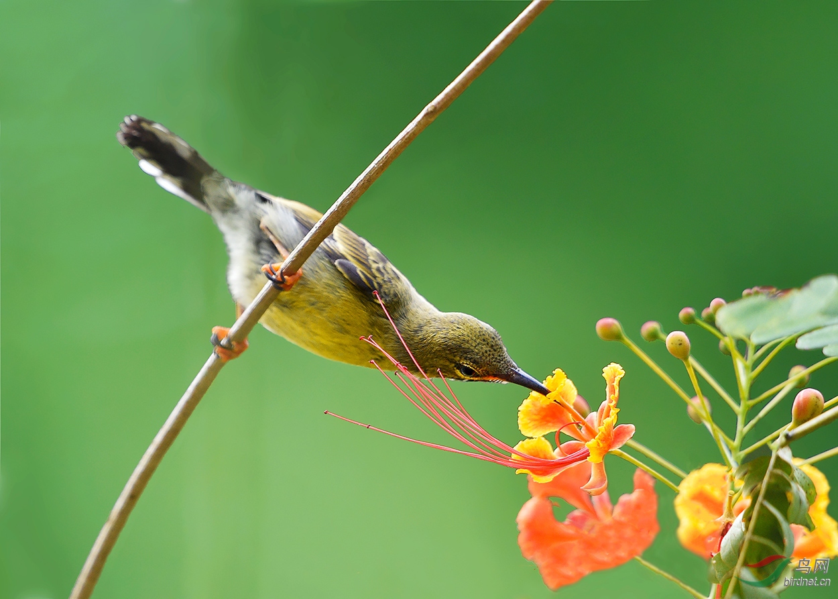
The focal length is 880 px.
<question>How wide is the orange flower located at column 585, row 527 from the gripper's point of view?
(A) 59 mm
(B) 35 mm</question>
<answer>(B)</answer>
